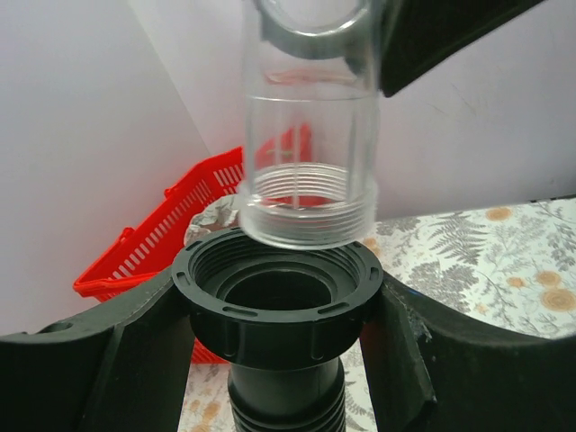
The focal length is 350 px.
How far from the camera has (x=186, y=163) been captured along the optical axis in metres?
0.85

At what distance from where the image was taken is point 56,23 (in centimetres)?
61.1

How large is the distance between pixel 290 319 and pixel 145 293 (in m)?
0.04

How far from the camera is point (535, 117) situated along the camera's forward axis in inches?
23.26

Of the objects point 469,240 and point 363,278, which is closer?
point 363,278

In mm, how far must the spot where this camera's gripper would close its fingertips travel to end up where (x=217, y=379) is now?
516

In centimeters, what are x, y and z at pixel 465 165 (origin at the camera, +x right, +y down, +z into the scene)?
(35.8, -10.5, 67.8)

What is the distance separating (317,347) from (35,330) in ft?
2.02

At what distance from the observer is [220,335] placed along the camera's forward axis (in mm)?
93

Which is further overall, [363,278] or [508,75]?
[508,75]

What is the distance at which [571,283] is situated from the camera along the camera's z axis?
0.47 m

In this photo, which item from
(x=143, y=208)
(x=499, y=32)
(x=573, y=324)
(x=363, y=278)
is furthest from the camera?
(x=143, y=208)

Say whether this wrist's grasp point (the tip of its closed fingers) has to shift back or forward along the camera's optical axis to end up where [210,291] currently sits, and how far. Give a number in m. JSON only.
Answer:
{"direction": "back", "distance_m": 0.027}

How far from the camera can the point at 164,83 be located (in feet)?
2.63

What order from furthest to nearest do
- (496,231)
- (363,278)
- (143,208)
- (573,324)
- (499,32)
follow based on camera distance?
(143,208), (496,231), (499,32), (573,324), (363,278)

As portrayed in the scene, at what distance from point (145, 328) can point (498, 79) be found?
680 mm

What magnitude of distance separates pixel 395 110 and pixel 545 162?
0.924 ft

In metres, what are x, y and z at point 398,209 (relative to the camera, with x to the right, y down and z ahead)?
(0.263, -0.022, 0.791)

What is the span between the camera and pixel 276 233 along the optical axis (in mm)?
130

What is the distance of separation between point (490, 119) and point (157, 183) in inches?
26.22

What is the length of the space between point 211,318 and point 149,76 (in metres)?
0.81

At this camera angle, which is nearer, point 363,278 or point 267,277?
point 363,278

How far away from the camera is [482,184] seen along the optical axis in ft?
2.25

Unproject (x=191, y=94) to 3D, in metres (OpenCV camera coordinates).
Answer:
(-0.210, -0.291, 0.825)

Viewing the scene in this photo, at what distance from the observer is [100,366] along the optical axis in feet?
0.21

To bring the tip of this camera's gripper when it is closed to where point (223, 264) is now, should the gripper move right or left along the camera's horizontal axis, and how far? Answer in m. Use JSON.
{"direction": "left", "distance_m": 0.020}

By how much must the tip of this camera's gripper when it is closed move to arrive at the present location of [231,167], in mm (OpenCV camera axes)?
(-116, -141, 697)
